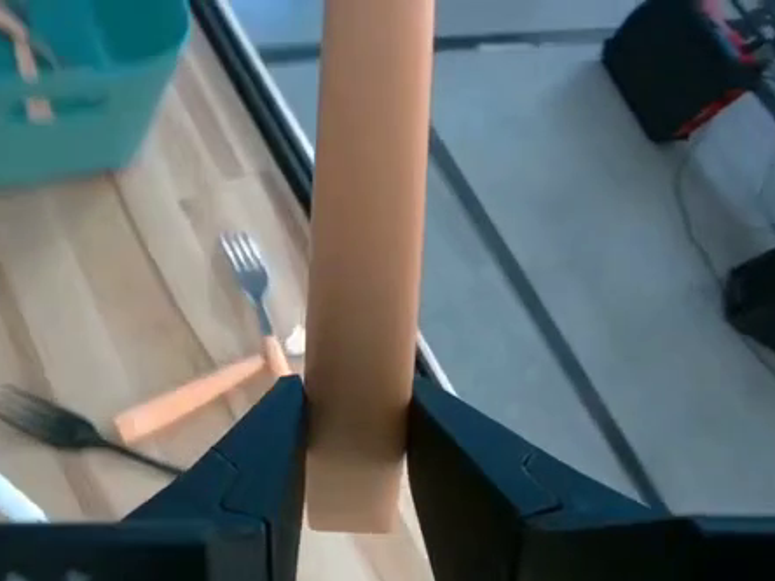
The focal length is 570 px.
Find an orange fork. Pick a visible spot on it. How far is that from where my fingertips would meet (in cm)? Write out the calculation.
Where the fingertips would meet: pixel (369, 411), depth ≈ 10.9 cm
Orange fork: pixel (367, 227), depth ≈ 9.4 cm
Ahead = object depth - fingertip depth = 9.4 - 10.9 = -1.5 cm
Right of the fingertips ≈ -0.2 cm
Down from the fingertips ≈ -3.3 cm
Total distance = √(ahead² + right² + down²) = √((-1.5)² + (-0.2)² + (-3.3)²) = 3.6 cm
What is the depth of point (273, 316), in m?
0.426
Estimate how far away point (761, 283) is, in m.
1.949
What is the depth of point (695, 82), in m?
2.109
